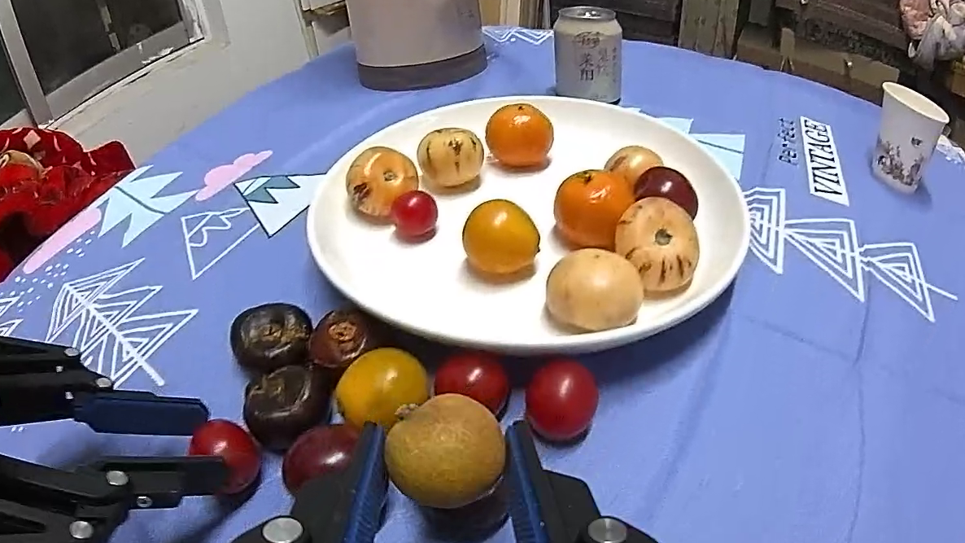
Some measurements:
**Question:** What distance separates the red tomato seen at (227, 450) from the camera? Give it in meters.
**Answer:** 0.184

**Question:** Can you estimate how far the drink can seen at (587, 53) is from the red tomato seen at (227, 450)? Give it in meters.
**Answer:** 0.419

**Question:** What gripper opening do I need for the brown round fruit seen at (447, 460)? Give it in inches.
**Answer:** 1.1

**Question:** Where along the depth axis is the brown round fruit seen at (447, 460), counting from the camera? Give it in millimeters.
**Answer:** 109

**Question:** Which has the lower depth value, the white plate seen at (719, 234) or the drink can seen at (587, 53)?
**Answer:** white plate

